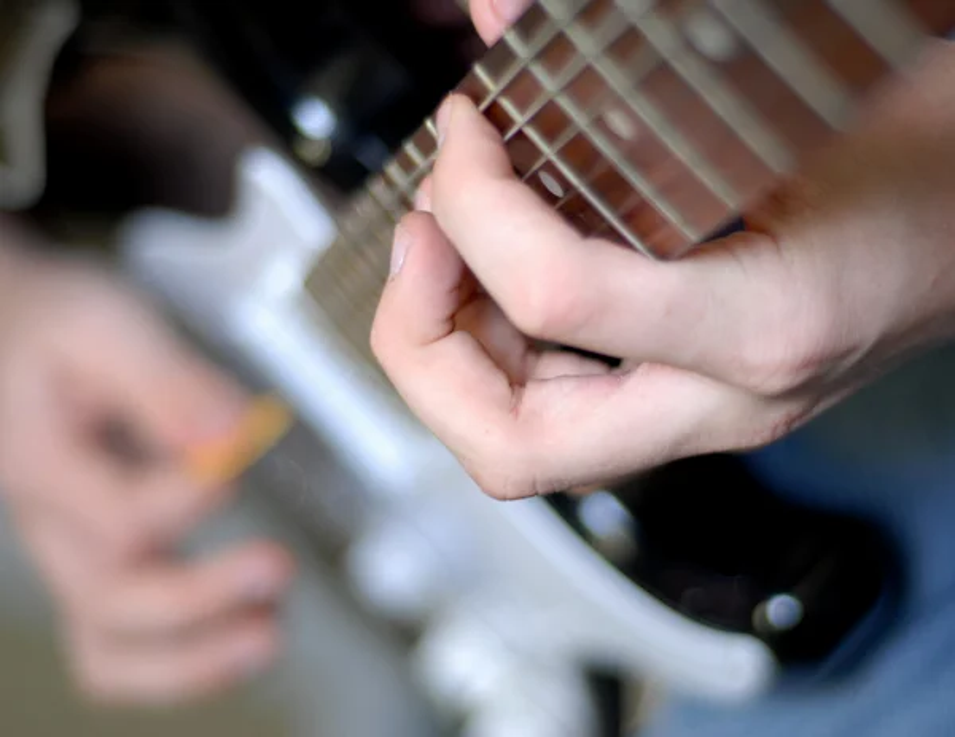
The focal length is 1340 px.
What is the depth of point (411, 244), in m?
0.169
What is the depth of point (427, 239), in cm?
16.7
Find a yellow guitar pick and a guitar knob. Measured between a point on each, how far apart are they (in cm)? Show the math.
Yellow guitar pick: at (241, 443), depth ≈ 27.9 cm
Guitar knob: at (411, 562), depth ≈ 30.2 cm
Offset across the image ≈ 4.4 cm
Depth offset = 30.2 − 27.9 = 2.3 cm
Straight-line distance = √(offset across the image² + depth offset²) = √(4.4² + 2.3²) = 5.0 cm
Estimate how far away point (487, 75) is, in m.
0.164
